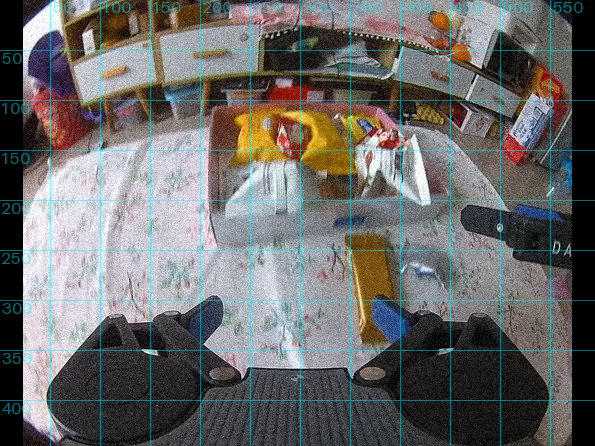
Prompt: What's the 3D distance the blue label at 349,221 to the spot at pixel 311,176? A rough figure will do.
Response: 63 millimetres

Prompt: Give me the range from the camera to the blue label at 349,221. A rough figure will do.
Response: 242 millimetres

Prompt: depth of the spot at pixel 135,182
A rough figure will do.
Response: 279 millimetres

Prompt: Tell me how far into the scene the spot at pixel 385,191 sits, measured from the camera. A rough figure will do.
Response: 247 millimetres

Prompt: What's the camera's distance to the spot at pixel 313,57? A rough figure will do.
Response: 801 millimetres

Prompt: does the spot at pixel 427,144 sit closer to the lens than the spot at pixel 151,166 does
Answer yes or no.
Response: no

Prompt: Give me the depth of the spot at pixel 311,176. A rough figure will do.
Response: 204 millimetres

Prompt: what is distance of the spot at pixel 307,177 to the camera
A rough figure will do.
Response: 200 millimetres

